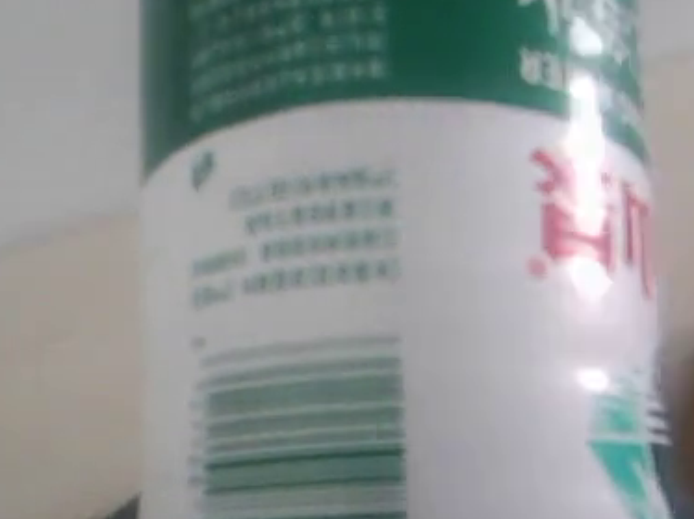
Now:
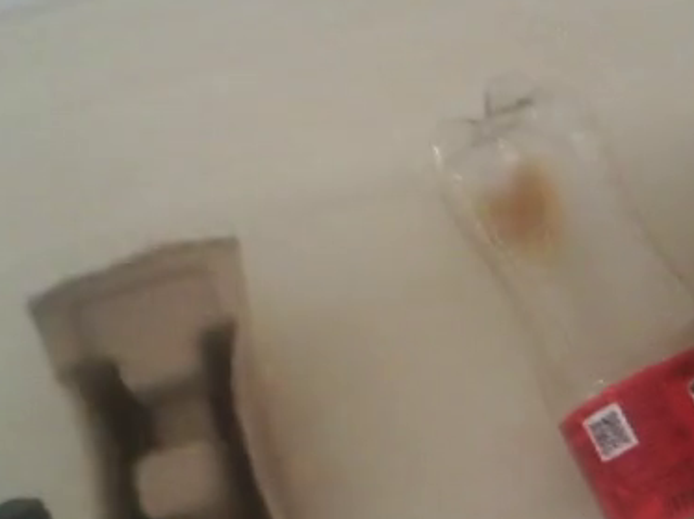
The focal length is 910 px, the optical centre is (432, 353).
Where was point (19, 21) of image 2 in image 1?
out of view
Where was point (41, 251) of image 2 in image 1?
out of view
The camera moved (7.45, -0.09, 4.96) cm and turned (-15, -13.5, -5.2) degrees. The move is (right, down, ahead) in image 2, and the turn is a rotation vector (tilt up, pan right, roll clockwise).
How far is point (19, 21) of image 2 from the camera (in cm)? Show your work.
Same point in image 1: out of view, so can't triangulate
Depth ≈ 40.7 cm
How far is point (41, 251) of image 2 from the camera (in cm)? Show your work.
Same point in image 1: out of view, so can't triangulate
Depth ≈ 37.0 cm
